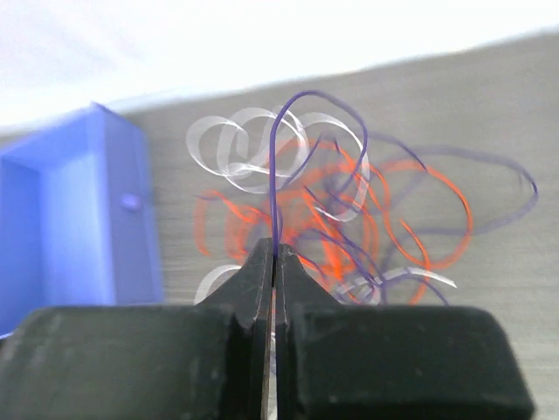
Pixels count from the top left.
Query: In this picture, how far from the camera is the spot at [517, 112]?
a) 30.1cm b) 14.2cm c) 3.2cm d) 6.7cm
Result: a
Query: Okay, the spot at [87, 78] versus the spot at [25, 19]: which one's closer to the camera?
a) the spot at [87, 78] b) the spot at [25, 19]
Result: b
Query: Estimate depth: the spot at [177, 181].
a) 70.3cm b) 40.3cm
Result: b
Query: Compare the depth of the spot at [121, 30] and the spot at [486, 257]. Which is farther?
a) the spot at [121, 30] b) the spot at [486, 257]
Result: a
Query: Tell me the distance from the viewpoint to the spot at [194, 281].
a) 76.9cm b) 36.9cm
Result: b
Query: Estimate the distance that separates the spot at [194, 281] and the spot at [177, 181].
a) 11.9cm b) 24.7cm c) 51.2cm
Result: a
